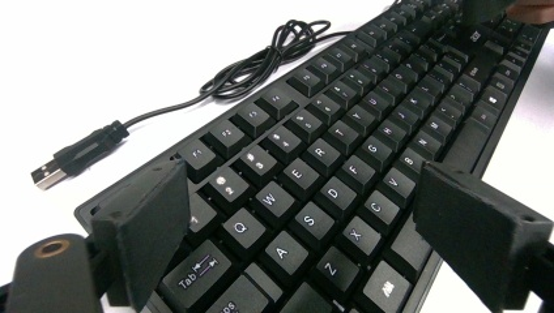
**Question:** For this image, determine the depth of the USB plug seen at (47, 174). (in metres) No need to be exact.
**Answer:** 0.13

**Question:** what is distance between the point at (442, 290) and the USB plug seen at (47, 174)
(in metres) No need to be exact.
**Answer:** 0.19

**Question:** please estimate depth for the point at (339, 221)
(in metres) No need to be exact.
**Answer:** 0.13

